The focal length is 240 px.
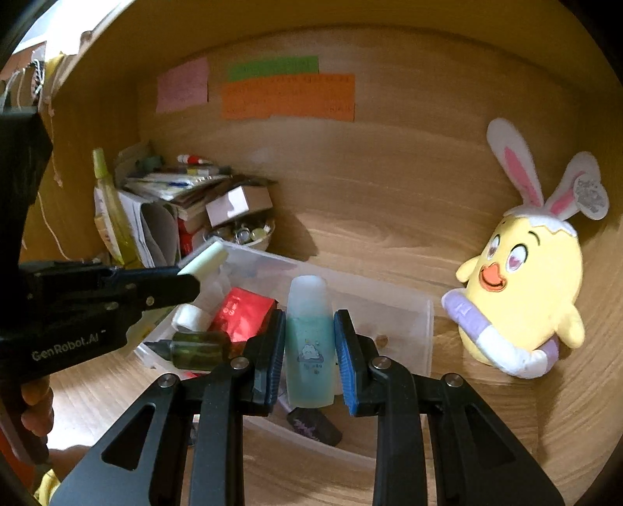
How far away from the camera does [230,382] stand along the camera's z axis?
0.224 ft

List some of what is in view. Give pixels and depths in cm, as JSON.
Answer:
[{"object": "small teal bottle", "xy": [310, 342], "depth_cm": 10.8}]

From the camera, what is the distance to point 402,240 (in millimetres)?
323

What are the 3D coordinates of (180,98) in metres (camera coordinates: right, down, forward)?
(-0.230, -0.291, 0.320)

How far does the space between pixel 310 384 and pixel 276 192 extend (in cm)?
30.9

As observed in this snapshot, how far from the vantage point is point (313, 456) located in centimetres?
15.1

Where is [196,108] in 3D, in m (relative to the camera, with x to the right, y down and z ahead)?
(-0.191, -0.260, 0.322)

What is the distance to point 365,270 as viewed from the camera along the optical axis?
36.9cm

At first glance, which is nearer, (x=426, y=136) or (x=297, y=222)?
(x=426, y=136)

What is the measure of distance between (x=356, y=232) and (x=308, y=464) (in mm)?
298

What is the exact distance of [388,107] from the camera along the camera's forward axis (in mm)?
236

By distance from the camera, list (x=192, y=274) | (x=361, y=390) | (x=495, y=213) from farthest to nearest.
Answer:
(x=495, y=213)
(x=192, y=274)
(x=361, y=390)

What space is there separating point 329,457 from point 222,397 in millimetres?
159

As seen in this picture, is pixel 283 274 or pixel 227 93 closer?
pixel 283 274

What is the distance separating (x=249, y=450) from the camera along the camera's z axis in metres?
0.153

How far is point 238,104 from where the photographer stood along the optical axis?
300 millimetres

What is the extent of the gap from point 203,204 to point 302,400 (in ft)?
1.027

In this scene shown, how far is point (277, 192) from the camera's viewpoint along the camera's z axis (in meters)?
0.359
